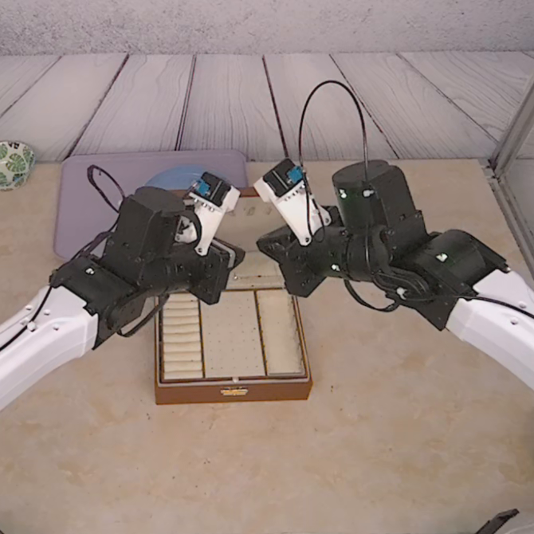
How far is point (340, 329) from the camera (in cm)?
99.4
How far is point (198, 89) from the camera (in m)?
1.133
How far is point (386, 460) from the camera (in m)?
0.854
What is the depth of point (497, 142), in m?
1.236
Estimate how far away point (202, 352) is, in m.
0.898
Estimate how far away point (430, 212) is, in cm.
116.5
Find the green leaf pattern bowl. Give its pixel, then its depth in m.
(2, 164), 1.218 m
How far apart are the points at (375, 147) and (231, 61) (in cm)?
37.4
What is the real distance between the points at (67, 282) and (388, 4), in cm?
74.3
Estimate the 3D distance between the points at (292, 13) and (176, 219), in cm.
54.6
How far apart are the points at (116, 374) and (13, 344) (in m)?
0.453
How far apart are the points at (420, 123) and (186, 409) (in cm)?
72.6
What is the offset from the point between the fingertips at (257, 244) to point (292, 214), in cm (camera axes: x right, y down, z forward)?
2.7, -3.9, -9.6
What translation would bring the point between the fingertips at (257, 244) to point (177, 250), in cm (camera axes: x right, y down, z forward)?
-10.0, 0.1, -9.7
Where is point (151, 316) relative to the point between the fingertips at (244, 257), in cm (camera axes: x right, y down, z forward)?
-11.9, 6.5, -7.3
